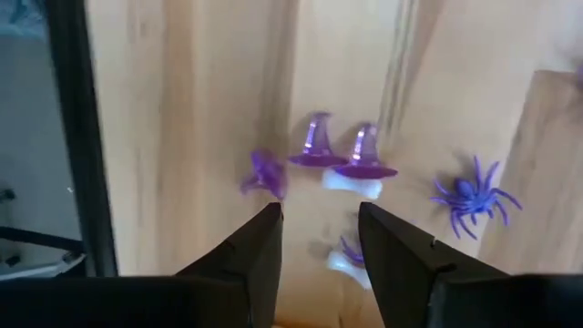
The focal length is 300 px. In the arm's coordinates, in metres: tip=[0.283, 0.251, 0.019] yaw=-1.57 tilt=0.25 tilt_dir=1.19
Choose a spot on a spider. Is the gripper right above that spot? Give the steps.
Spider: at (474, 196)
Where the gripper would land: (332, 192)
Offset right in the image ≈ 0.057 m
Offset up in the image ≈ 0.002 m
Image right, in the arm's axes = (cos(yaw), sin(yaw)) = (cos(-1.57), sin(-1.57)) = (0.001, -1.000)
Image up, in the arm's axes = (-sin(yaw), cos(yaw)) = (1.000, 0.001)
Move = offset right × image right + offset up × image up = 0.057 × (0.001, -1.000) + 0.002 × (1.000, 0.001) = (0.002, -0.057) m
Target = tip + move = (0.283, 0.251) + (0.002, -0.057) = (0.285, 0.194) m
Distance to move = √(0.002² + (-0.057)²) = 0.057 m
Lined up (within 0.02 m)? 0.057 ≥ 0.02, so no
